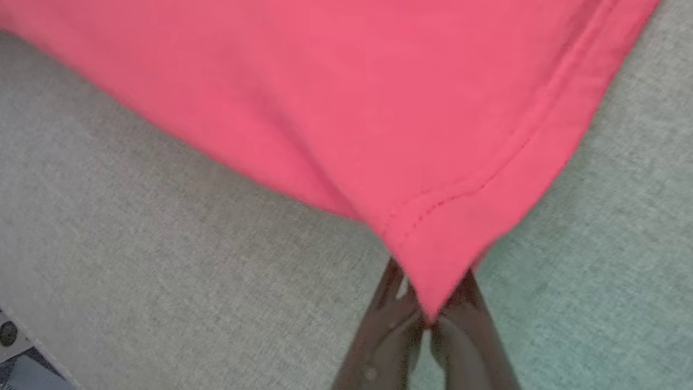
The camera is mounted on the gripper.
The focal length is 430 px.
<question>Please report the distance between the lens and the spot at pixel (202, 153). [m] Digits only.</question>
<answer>0.186</answer>
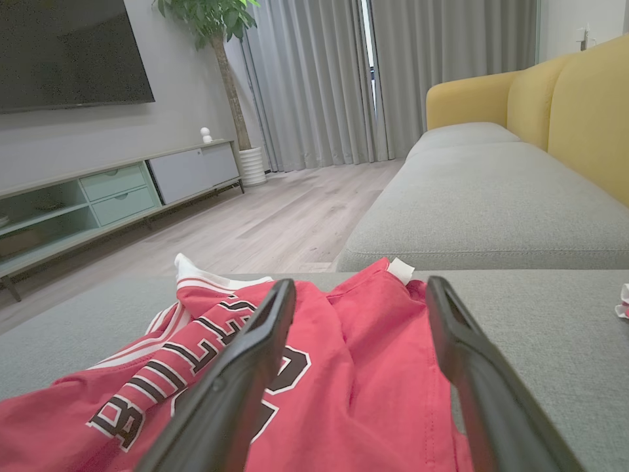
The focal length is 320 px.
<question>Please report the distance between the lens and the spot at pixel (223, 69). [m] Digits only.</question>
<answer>3.238</answer>
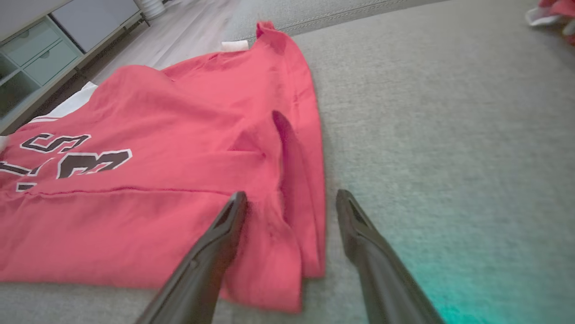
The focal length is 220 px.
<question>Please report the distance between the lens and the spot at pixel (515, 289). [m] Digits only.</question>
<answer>0.065</answer>
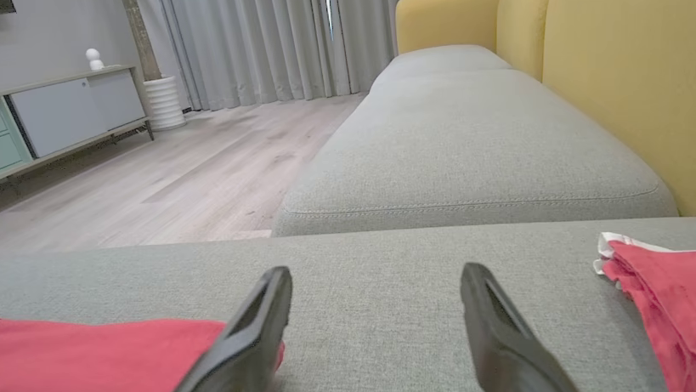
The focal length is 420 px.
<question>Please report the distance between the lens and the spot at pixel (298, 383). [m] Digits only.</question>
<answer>0.222</answer>
